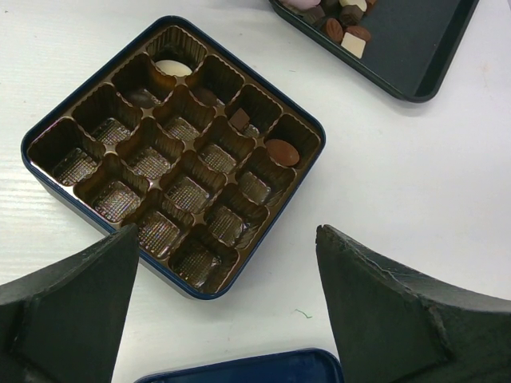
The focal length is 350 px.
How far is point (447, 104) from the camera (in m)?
0.43
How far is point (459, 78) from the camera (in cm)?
45.0
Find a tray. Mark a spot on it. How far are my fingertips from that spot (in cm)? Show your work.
Where the fingertips would meet: at (226, 231), depth ≈ 15.0 cm
Tray: at (136, 152), depth ≈ 30.3 cm
Forward = object depth − fingertip depth = 30.3 − 15.0 = 15.3 cm
Right of the fingertips ≈ -8.1 cm
Down from the fingertips ≈ -5.3 cm
Straight-line distance = √(forward² + right² + down²) = √(15.3² + (-8.1)² + (-5.3)²) = 18.1 cm
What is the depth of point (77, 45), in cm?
33.6
